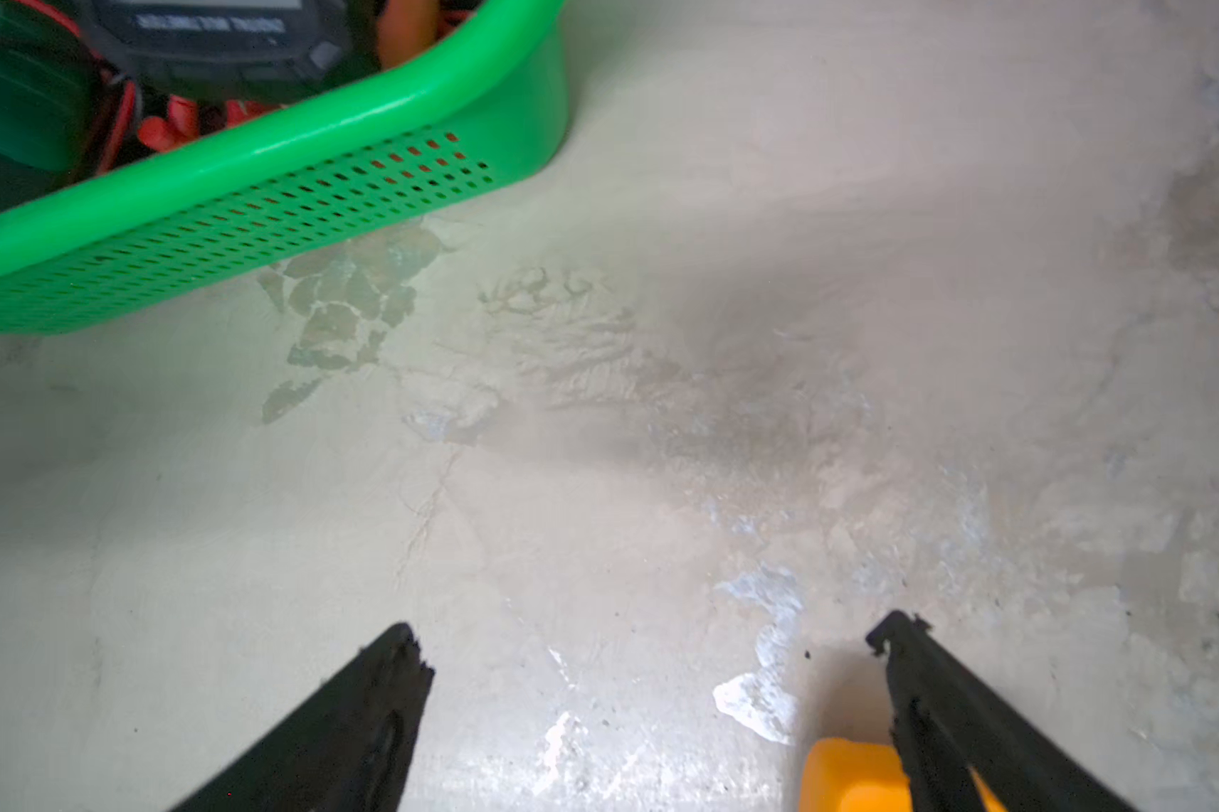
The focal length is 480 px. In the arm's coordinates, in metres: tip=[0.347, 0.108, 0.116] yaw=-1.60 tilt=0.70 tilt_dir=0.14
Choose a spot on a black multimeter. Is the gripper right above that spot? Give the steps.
Black multimeter: pixel (215, 28)
Where the gripper would land: (687, 577)
Gap right in the picture: about -0.116 m
Gap up in the picture: about 0.140 m
Picture right, in the arm's axes = (cos(yaw), sin(yaw)) = (cos(-1.60), sin(-1.60)) = (-0.029, -1.000)
Picture up, in the arm's axes = (-sin(yaw), cos(yaw)) = (1.000, -0.029)
Move = gap right * picture right + gap up * picture up = -0.116 * (-0.029, -1.000) + 0.140 * (1.000, -0.029) = (0.143, 0.112) m
Target = tip + move = (0.347, 0.108) + (0.143, 0.112) = (0.490, 0.220) m
Distance to move = sqrt(0.143^2 + 0.112^2) = 0.182 m
Lined up (within 0.02 m)? 0.182 >= 0.02, so no
